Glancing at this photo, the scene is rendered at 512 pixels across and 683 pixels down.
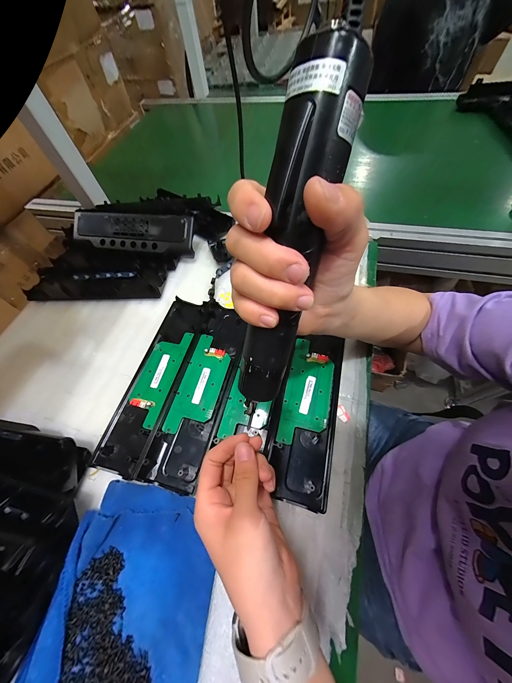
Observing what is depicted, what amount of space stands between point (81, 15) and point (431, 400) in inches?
78.18

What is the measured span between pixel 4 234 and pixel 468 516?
4.313 feet

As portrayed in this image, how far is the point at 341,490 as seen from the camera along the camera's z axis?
0.260 meters

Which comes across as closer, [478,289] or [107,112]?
[478,289]

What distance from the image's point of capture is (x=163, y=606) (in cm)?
22.0

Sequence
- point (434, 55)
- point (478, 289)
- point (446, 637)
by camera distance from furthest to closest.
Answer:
point (434, 55)
point (478, 289)
point (446, 637)

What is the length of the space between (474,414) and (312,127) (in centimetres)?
44.3

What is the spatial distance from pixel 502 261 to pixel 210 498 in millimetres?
588

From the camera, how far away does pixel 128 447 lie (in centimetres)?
29.5

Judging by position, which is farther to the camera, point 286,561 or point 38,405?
point 38,405

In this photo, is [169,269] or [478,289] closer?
[169,269]

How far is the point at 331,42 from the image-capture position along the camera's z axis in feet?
0.338

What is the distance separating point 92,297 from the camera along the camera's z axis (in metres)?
0.426

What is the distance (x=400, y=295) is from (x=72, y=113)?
1.343 metres

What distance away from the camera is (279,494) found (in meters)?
0.254

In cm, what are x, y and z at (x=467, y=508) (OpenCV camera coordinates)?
(20.5, 16.2, 23.3)

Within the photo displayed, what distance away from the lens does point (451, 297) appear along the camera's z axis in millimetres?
281

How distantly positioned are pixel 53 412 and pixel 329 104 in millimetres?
432

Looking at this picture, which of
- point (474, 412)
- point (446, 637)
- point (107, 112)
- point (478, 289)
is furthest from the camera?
point (107, 112)

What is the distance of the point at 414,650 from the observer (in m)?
0.305

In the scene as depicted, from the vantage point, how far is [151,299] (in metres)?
0.406

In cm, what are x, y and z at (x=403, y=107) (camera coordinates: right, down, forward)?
(45.2, -71.6, 73.5)

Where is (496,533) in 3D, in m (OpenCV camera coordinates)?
(0.208, 0.166, 0.208)
